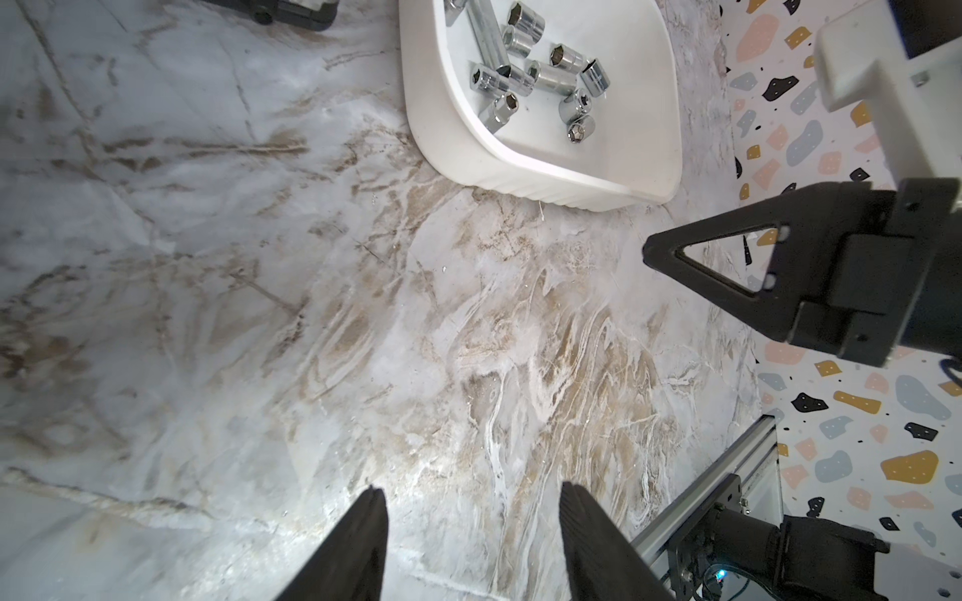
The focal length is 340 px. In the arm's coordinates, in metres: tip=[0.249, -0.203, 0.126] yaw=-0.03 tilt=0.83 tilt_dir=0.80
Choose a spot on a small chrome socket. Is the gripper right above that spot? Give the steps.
Small chrome socket: at (502, 107)
Where the gripper would land: (353, 430)
Offset right in the picture ≈ 0.083 m
Offset up in the picture ≈ 0.193 m
Picture right, in the arm's axes = (cos(yaw), sin(yaw)) = (cos(-0.03), sin(-0.03)) = (1.000, -0.030)
Picture up, in the arm's axes = (-sin(yaw), cos(yaw)) = (0.030, 1.000)
Move = offset right · picture right + offset up · picture up = 0.083 · (1.000, -0.030) + 0.193 · (0.030, 1.000) = (0.089, 0.191) m
Target = tip + move = (0.249, -0.203) + (0.089, 0.191) = (0.338, -0.012) m
Length of the move = √(0.089² + 0.191²) = 0.211 m
Lined up (within 0.02 m)? 0.211 ≥ 0.02, so no
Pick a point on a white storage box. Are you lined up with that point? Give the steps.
White storage box: at (623, 168)
Where the gripper would land: (353, 430)
Offset right in the picture ≈ 0.237 m
Offset up in the picture ≈ 0.202 m
Picture right, in the arm's axes = (cos(yaw), sin(yaw)) = (cos(-0.03), sin(-0.03)) = (1.000, -0.030)
Picture up, in the arm's axes = (-sin(yaw), cos(yaw)) = (0.030, 1.000)
Move = offset right · picture right + offset up · picture up = 0.237 · (1.000, -0.030) + 0.202 · (0.030, 1.000) = (0.243, 0.195) m
Target = tip + move = (0.249, -0.203) + (0.243, 0.195) = (0.492, -0.008) m
Length of the move = √(0.243² + 0.195²) = 0.312 m
Lined up (within 0.02 m)? 0.312 ≥ 0.02, so no
